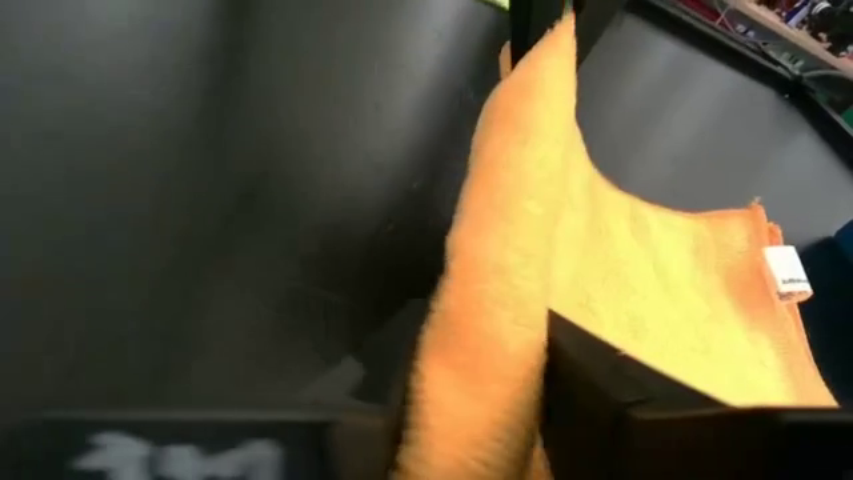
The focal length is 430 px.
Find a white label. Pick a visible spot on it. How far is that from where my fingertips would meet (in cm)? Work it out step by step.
Where the fingertips would meet: pixel (469, 318), depth ≈ 10.9 cm
White label: pixel (789, 272), depth ≈ 17.4 cm
Ahead = object depth - fingertip depth = 17.4 - 10.9 = 6.5 cm
Right of the fingertips ≈ 13.7 cm
Down from the fingertips ≈ -0.7 cm
Total distance = sqrt(ahead^2 + right^2 + down^2) = sqrt(6.5^2 + 13.7^2 + (-0.7)^2) = 15.2 cm
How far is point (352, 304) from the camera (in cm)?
12.4
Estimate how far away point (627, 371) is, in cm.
6.8
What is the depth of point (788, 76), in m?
0.562
